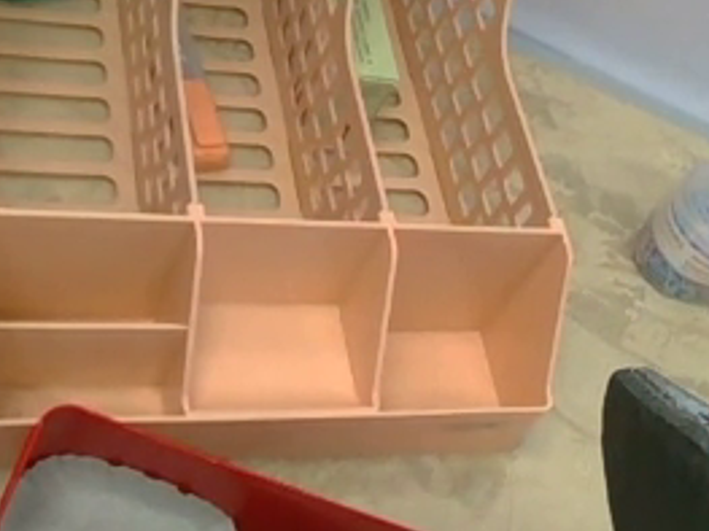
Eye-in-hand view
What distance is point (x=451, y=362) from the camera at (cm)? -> 54.9 cm.
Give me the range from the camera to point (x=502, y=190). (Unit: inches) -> 21.4 in.
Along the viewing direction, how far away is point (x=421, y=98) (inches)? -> 24.6 in.
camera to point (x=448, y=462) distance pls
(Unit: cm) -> 52.5 cm.
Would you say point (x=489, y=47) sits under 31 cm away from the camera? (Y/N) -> N.
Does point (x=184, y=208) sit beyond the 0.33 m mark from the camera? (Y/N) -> Y.
